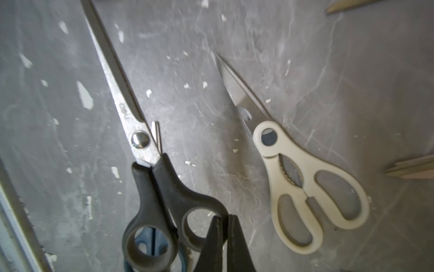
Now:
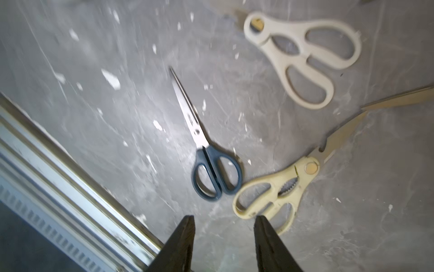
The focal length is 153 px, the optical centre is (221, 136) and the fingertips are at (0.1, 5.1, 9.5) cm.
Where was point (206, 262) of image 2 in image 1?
out of view
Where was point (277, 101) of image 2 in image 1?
[258, 219]
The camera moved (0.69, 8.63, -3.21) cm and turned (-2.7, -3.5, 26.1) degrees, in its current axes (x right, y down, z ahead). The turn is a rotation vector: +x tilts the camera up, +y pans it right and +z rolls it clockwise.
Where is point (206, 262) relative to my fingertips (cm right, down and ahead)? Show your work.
Same point in image 1: out of view, so can't triangulate
Depth by eye ≈ 24.5 cm
Right of the camera ≈ -2.4 cm
Down from the camera ≈ 18.8 cm
From the fingertips = (right, down, depth) − fingertips = (-2.4, 18.8, 24.5) − (0.1, 5.1, 9.5) = (-2.5, 13.7, 15.0) cm
If I closed now, would that point be between the fingertips? no
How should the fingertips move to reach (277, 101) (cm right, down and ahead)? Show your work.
Same point in image 1: (258, 219)
Lens distortion: small, but non-square pixels can throw off triangulation
Depth by eye ≈ 19.0 cm
Right of the camera ≈ 7.0 cm
Down from the camera ≈ -4.1 cm
From the fingertips = (right, down, depth) − fingertips = (7.0, -4.1, 19.0) − (0.1, 5.1, 9.5) = (6.9, -9.2, 9.5) cm
If I closed now, would that point be between the fingertips? no
